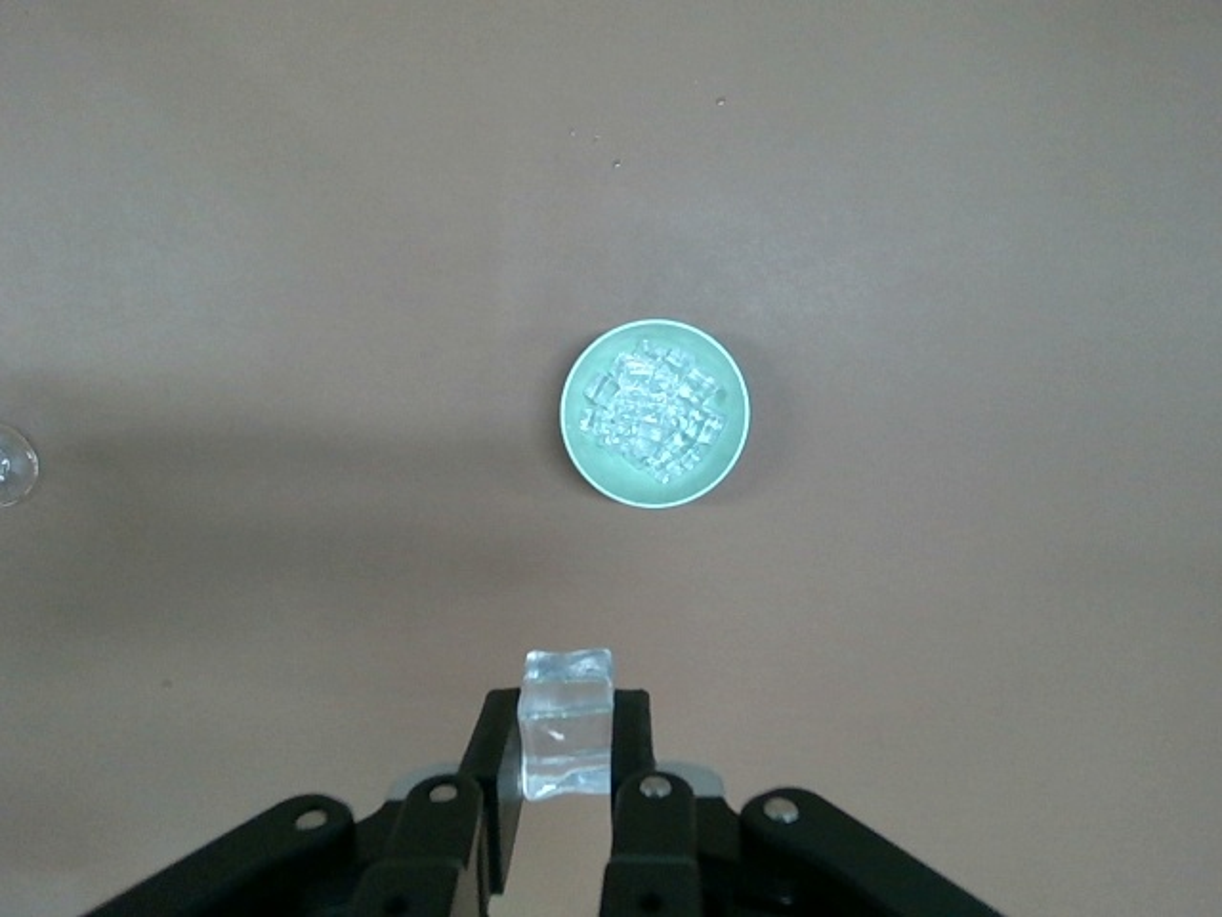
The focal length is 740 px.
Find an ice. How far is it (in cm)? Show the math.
Position in the image: (566, 705)
Opposite edges: (566, 652), (566, 791)
Span in pixels = 791 - 652 = 139 px
Actual span ~ 2.7 cm
Distance = focal length * actual span / span in pixels = 740 * 2.7 / 139 = 14.4 cm
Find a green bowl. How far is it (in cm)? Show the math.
Position in the image: (613, 476)
Opposite edges: (560, 413), (749, 413)
Span in pixels = 749 - 560 = 189 px
Actual span ~ 13.7 cm
Distance = focal length * actual span / span in pixels = 740 * 13.7 / 189 = 53.6 cm
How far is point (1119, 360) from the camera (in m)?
0.57
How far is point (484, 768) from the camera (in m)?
0.12
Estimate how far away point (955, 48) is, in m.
0.54
